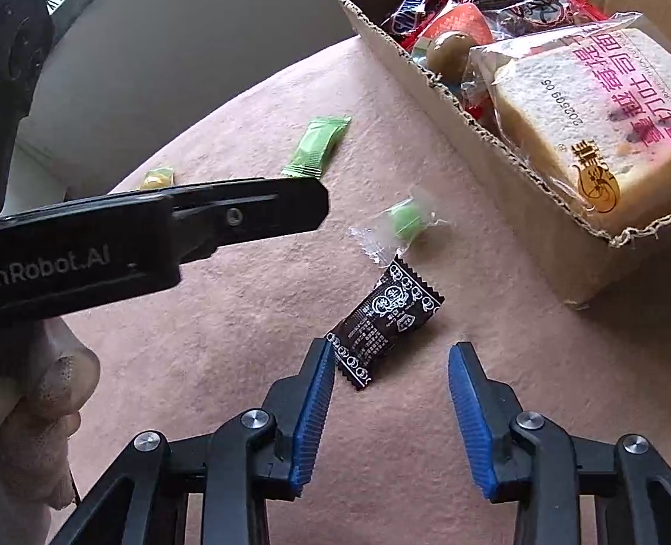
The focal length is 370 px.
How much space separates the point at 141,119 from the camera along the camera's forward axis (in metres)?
0.657

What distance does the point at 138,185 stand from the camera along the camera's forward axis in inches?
10.87

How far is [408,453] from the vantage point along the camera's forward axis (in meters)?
0.127

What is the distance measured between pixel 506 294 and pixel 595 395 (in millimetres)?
55

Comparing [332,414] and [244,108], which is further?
[244,108]

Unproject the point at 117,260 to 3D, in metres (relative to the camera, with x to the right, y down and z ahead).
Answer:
(-0.042, -0.002, 0.060)

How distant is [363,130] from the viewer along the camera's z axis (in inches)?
7.83

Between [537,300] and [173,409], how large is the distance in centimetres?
19.0

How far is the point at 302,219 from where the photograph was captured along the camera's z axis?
0.410ft

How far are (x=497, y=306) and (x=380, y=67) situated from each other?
0.176m

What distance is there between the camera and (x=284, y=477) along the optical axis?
2.61 inches

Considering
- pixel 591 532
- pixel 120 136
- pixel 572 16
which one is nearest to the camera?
pixel 591 532

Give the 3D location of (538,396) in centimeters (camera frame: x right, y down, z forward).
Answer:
(7.4, 4.7, 11.5)

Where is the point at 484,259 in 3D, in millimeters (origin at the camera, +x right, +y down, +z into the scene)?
(63, -5, 145)

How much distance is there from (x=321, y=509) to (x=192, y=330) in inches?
4.59

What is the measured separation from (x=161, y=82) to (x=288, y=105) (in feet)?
1.825

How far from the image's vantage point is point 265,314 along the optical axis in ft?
0.583

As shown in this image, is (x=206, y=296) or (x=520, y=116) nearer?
(x=520, y=116)

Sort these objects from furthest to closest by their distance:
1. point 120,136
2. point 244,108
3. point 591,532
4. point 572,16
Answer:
point 120,136, point 244,108, point 572,16, point 591,532

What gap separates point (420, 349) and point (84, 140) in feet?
2.754

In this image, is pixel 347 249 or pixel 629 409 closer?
pixel 629 409

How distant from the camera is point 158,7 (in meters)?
0.470

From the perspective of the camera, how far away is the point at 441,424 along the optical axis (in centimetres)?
12.7
